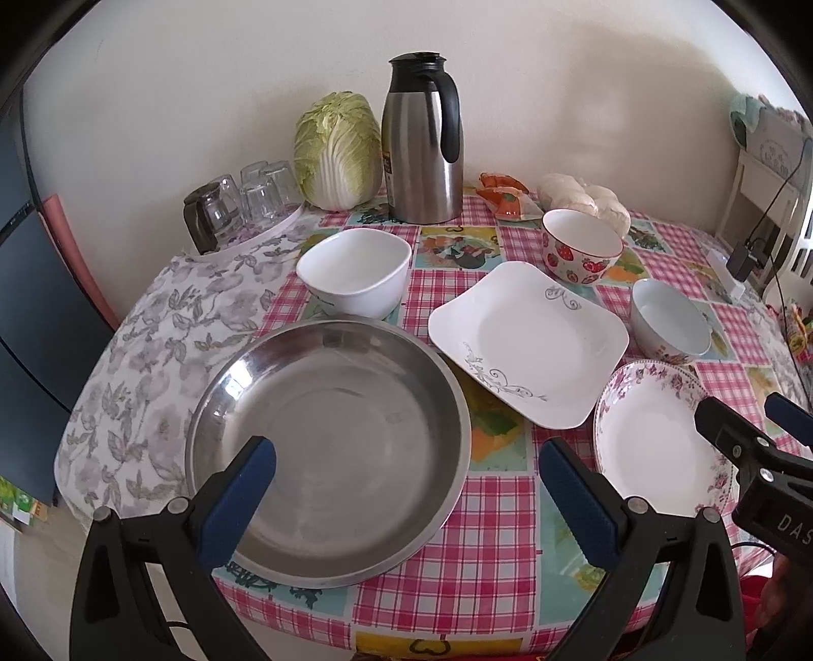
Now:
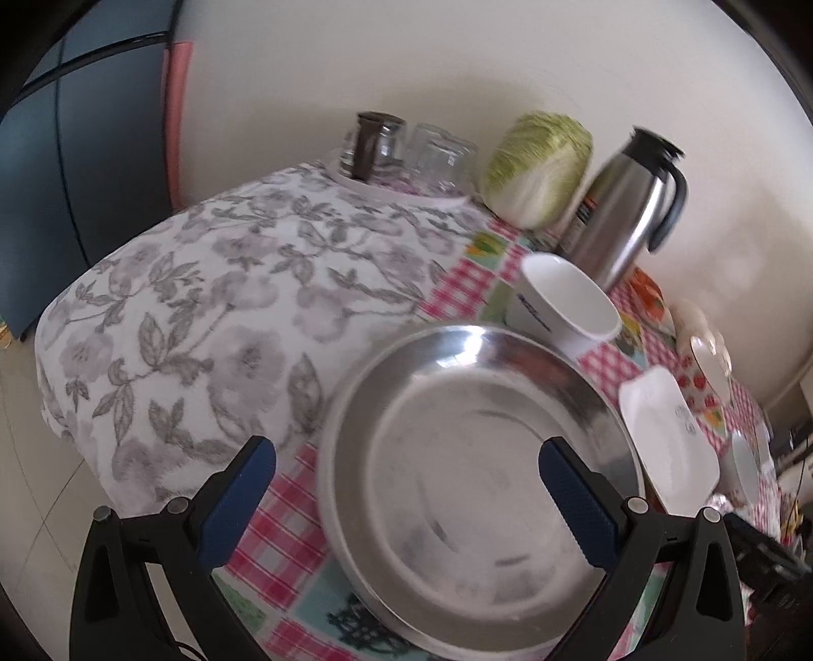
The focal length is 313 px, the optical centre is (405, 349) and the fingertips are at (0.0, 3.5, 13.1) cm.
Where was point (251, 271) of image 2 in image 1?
[152, 371]
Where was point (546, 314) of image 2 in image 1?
[322, 295]
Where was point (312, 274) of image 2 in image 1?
[185, 352]
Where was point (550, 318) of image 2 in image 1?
[325, 297]
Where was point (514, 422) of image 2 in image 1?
[322, 392]
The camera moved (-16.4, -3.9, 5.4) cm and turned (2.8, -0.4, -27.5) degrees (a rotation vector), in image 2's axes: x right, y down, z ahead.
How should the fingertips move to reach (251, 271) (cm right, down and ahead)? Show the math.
In image 1: (152, 371)
Lens distortion: too large to triangulate
Depth ≈ 26.2 cm
Right of the camera ≈ -14.5 cm
Down from the camera ≈ -7.3 cm
Offset = (right, down, depth) − fingertips = (-14.5, -7.3, 26.2) − (0.0, 3.5, 13.1) = (-14.5, -10.8, 13.1) cm
Is that point where the fingertips would close? no
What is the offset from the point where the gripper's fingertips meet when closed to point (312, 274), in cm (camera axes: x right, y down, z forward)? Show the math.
In image 1: (185, 352)
Lens distortion: too large to triangulate
Depth ≈ 27.8 cm
Right of the camera ≈ -8.7 cm
Down from the camera ≈ -7.0 cm
Offset = (right, down, depth) − fingertips = (-8.7, -7.0, 27.8) − (0.0, 3.5, 13.1) = (-8.7, -10.5, 14.7) cm
Is that point where the fingertips would close? no
